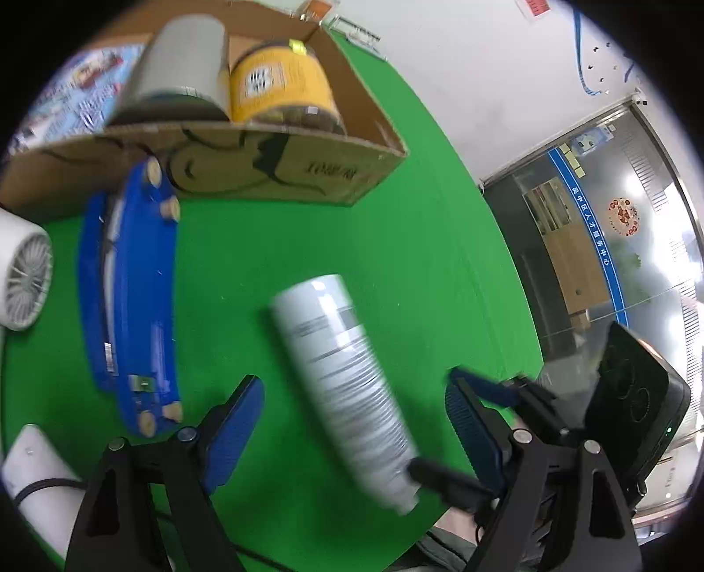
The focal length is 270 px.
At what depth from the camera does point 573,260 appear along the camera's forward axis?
156.1 centimetres

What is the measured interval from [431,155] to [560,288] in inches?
77.88

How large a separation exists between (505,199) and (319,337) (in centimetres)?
237.8

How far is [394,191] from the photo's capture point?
0.313m

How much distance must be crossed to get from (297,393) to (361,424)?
0.049 meters

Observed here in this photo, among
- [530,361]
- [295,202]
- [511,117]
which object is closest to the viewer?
[295,202]

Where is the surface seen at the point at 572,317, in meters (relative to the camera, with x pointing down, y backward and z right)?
(0.129, -1.636, 1.756)

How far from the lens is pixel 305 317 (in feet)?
0.517

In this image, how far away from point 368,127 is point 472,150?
1.701 metres

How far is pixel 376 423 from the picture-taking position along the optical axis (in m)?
0.157

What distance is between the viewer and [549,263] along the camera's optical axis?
173.6 cm

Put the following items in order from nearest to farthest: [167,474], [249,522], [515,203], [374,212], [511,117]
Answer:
1. [167,474]
2. [249,522]
3. [374,212]
4. [511,117]
5. [515,203]

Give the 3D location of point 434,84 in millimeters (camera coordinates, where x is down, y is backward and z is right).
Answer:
(-971, -880, 367)

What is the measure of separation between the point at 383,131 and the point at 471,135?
61.49 inches

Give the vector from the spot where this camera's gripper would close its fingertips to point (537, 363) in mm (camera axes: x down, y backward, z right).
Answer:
(80, -277, 342)

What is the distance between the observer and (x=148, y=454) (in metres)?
0.079

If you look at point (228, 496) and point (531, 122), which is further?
point (531, 122)

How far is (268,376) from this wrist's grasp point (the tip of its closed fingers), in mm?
67

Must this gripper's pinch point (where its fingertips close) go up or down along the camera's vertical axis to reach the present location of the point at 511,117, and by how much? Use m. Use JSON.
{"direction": "up", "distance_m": 1.160}

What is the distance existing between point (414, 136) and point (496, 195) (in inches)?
79.34

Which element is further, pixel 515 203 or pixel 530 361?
pixel 515 203

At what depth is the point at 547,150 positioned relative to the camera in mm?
1480

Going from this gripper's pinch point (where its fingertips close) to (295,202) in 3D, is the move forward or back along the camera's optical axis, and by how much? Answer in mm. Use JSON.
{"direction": "forward", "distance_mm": 87}

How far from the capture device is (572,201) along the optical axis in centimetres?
146.3

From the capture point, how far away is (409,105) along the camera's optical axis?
1.606 ft

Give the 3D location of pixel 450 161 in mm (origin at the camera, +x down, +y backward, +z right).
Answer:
(-287, -476, 201)

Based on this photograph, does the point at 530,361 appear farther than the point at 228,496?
Yes
